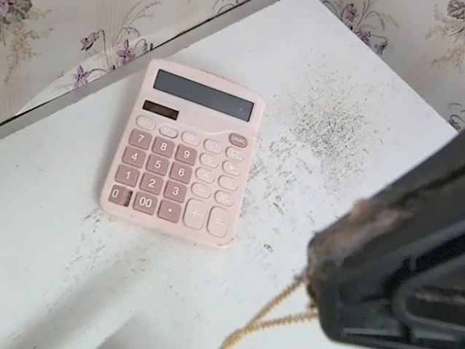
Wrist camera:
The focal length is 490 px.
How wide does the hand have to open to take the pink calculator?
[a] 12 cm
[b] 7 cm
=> [a]
